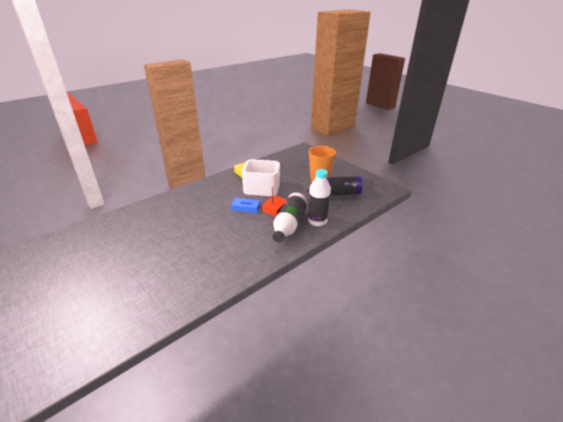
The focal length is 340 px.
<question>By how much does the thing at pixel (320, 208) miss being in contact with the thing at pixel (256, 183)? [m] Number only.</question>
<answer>0.159</answer>
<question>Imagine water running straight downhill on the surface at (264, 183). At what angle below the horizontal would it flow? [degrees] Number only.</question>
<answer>90</answer>
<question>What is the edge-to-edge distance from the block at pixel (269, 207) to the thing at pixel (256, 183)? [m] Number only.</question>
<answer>0.034</answer>
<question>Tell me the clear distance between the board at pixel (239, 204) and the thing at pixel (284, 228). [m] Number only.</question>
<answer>0.081</answer>
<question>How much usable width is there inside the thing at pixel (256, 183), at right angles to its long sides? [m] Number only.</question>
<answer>0.082</answer>
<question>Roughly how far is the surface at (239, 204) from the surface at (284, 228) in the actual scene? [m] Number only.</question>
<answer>0.205</answer>
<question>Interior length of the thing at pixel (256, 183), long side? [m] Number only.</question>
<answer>0.098</answer>
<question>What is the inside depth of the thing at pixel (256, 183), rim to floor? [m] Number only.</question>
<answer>0.071</answer>
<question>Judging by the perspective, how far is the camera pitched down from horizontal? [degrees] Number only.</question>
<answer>35</answer>
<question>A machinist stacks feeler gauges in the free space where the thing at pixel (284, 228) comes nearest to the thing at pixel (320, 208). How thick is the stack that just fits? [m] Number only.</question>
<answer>0.011</answer>
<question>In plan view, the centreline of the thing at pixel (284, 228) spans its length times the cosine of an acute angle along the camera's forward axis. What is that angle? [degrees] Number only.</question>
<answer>19</answer>
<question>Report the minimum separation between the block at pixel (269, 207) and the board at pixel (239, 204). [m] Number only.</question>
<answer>0.015</answer>
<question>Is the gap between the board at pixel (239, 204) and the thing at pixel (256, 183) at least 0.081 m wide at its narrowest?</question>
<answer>No.</answer>
